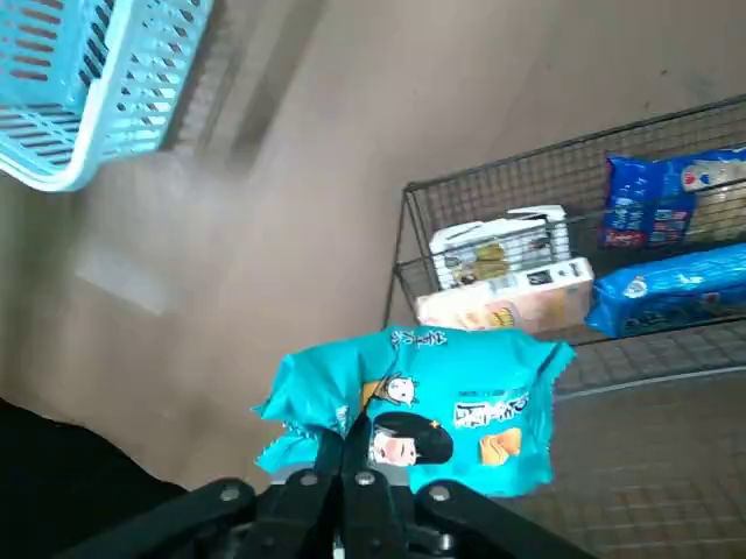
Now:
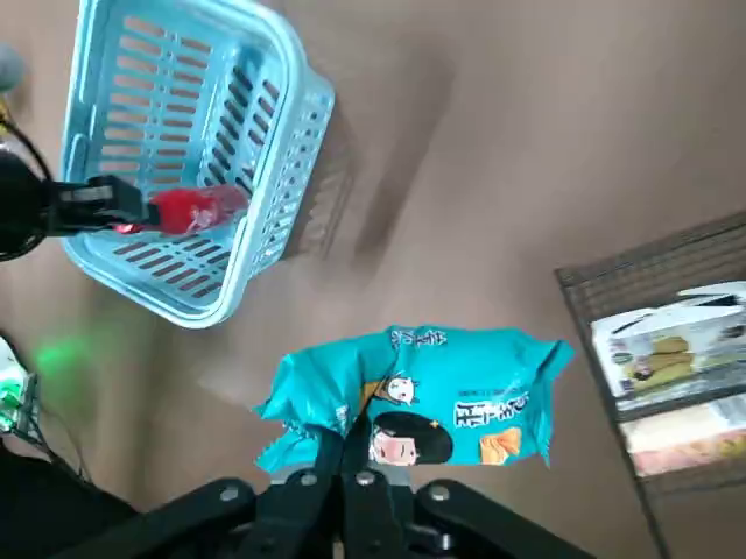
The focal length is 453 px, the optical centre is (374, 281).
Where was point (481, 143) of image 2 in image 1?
[353, 53]
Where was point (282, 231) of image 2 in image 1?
[159, 116]
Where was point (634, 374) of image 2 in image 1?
[461, 278]
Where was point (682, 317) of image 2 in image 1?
[502, 228]
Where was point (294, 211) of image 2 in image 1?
[173, 99]
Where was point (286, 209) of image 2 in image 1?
[162, 92]
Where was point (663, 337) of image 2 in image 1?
[485, 244]
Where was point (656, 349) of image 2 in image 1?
[479, 256]
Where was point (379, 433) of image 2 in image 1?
moved
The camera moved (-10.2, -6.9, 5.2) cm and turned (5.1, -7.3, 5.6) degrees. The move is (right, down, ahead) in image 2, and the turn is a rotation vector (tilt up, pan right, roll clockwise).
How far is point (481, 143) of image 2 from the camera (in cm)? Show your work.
Match in image 1: (353, 53)
Lens distortion: small
With the camera's turn undone = (353, 53) rotated by (-5.1, 7.3, -5.6) degrees = (391, 102)
Shift in x = 391 - 481 = -90 px
Pixels from centre = 391 - 374 = 17 px
Depth = (focal length · move right - pixels from centre · move ahead) / shift = (453 · (-10.2) - 17 · 5.2) / (-90) = (-4620.6 - 88.4) / (-90) = -4709 / (-90) = 52.3 cm
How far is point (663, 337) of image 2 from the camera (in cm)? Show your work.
Match in image 1: (485, 244)
Lens distortion: small
With the camera's turn undone = (485, 244) rotated by (-5.1, 7.3, -5.6) degrees = (545, 270)
Shift in x = 545 - 663 = -118 px
Pixels from centre = 545 - 374 = 171 px
Depth = (focal length · move right - pixels from centre · move ahead) / shift = (453 · (-10.2) - 171 · 5.2) / (-118) = (-4620.6 - 889.2) / (-118) = -5509.8 / (-118) = 46.7 cm
